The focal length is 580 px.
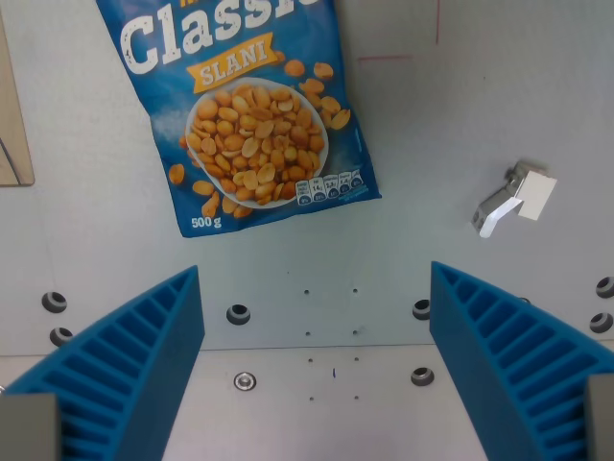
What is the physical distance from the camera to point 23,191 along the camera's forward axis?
40.7 cm

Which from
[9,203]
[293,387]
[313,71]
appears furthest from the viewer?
[293,387]

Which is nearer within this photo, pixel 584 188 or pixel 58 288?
pixel 584 188

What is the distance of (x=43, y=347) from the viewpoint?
1.519ft

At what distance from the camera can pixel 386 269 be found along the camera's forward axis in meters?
0.437

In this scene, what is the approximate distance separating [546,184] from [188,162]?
0.758ft

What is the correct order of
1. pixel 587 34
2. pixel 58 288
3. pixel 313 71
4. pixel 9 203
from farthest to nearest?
pixel 58 288, pixel 9 203, pixel 587 34, pixel 313 71

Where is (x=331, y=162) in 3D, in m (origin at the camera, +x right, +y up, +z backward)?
(0.015, 0.052, -0.372)

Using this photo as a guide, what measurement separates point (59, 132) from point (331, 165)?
0.599 ft

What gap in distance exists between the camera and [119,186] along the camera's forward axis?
40.7 centimetres

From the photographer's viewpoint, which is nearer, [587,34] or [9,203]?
[587,34]

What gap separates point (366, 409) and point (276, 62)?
0.298 meters

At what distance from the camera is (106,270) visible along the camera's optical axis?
434mm

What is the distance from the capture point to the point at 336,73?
34.7 cm

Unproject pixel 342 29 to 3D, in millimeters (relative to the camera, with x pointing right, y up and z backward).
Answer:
(22, 133, -363)

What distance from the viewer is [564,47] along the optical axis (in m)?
0.370

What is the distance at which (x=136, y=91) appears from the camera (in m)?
0.354

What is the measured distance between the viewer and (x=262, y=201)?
1.255ft

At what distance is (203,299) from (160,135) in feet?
0.449

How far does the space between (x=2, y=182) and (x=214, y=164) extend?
0.505ft

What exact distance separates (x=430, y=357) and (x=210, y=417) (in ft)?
0.625

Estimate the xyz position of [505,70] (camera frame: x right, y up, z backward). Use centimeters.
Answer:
(12.6, 11.1, -37.6)

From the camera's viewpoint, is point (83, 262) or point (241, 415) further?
point (241, 415)
